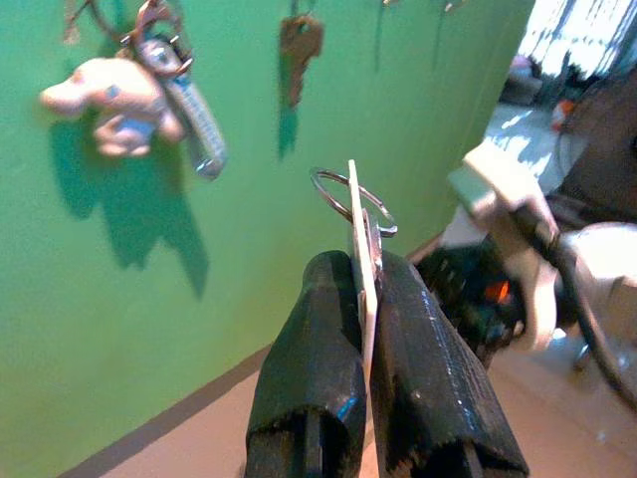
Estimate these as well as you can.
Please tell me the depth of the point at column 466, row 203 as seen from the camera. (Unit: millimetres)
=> 179 mm
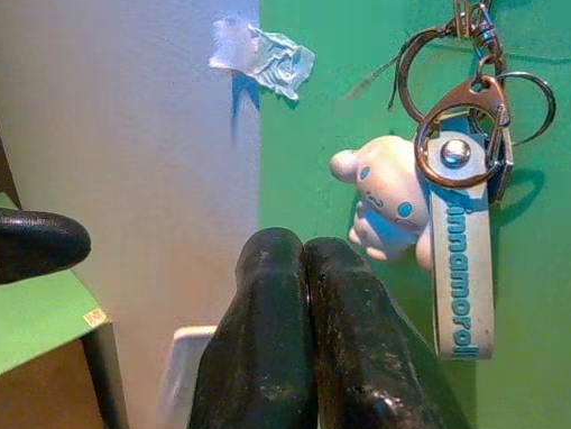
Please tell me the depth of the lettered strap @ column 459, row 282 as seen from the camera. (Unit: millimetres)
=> 131 mm
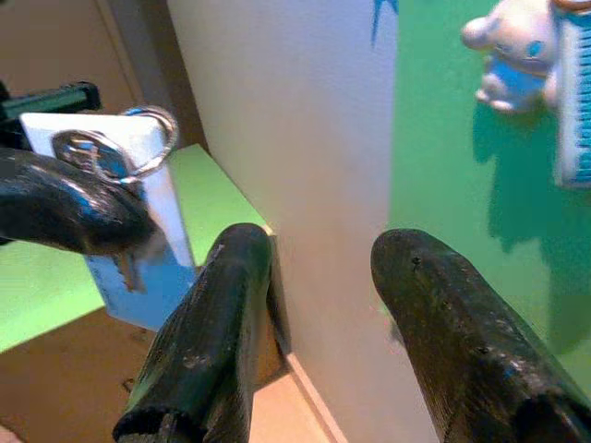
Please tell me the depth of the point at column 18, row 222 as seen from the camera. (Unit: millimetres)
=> 108 mm
